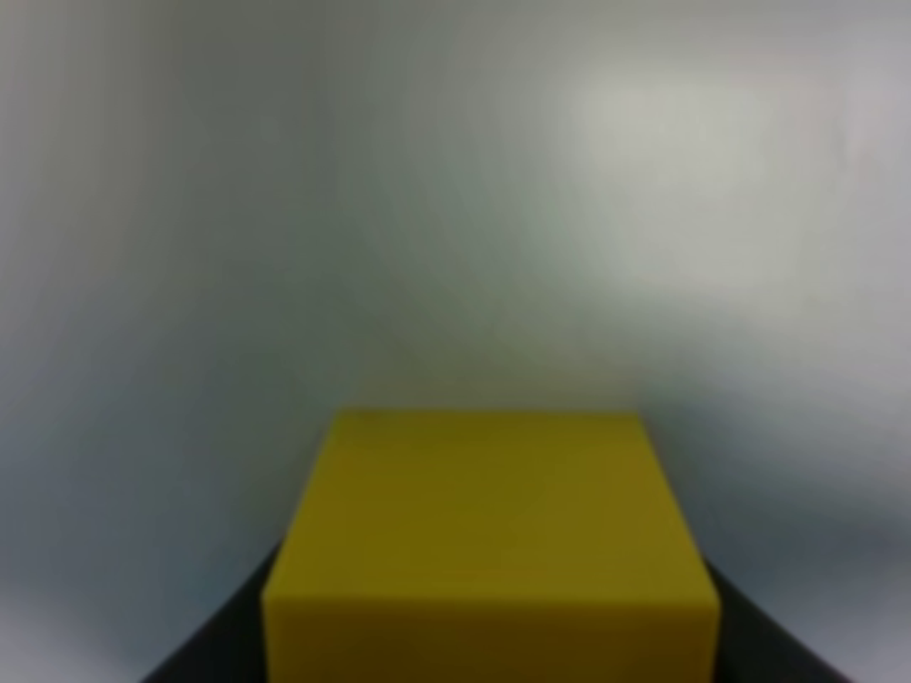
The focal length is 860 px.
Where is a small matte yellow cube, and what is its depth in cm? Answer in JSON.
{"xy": [466, 547], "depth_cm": 8.6}
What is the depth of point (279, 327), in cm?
10.4
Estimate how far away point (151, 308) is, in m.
0.10
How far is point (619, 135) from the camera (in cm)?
9.8
